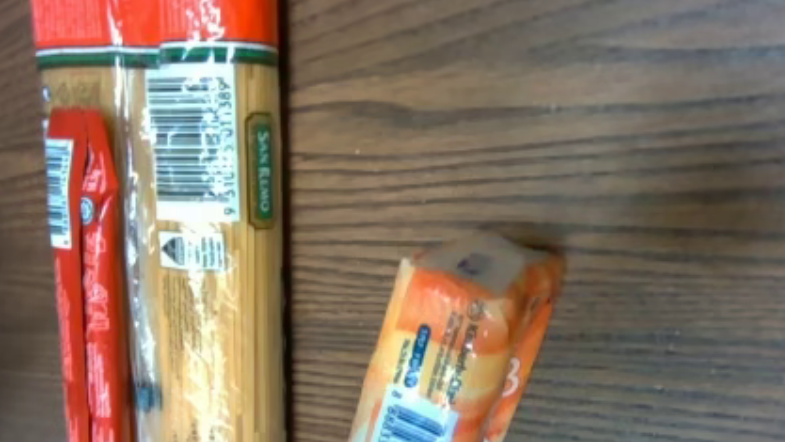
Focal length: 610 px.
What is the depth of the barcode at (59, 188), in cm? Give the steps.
Actual size ≈ 3.2 cm
Edge pixels: (59, 140), (59, 247)
Size in pixels = 247 - 140 = 107 px
Depth = focal length · actual size / size in pixels = 610 · 3.2 / 107 = 18.2 cm
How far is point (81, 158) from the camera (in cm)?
17.6
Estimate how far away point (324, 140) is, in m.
0.184
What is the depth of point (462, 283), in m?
0.118
